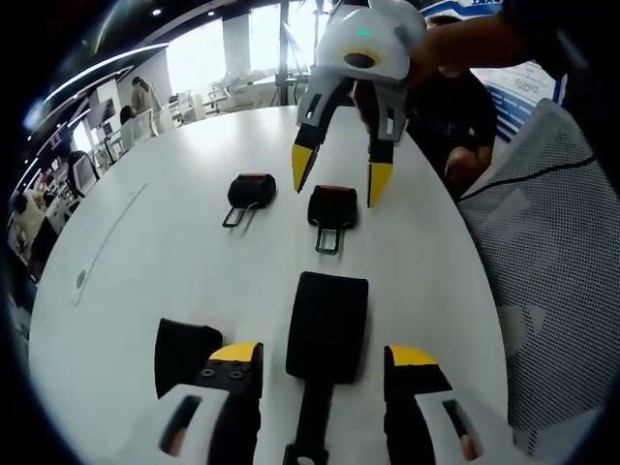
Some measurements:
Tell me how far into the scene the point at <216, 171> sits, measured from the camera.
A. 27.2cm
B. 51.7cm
A
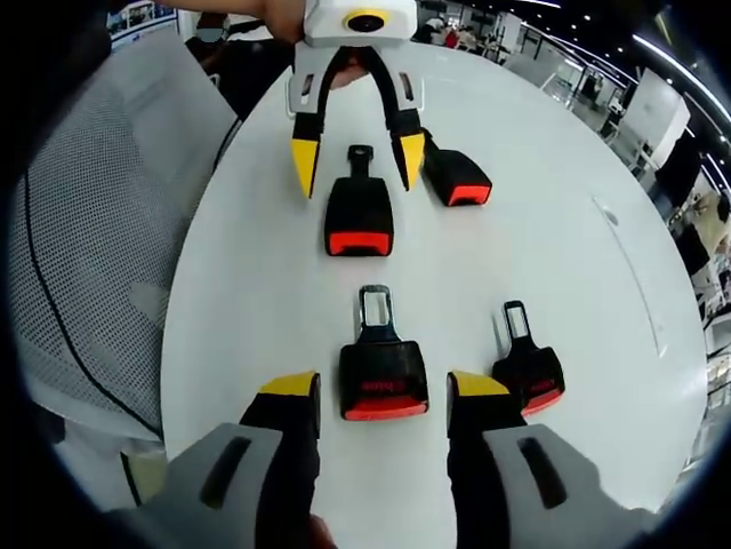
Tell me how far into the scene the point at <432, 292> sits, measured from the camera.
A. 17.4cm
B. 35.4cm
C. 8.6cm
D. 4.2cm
A
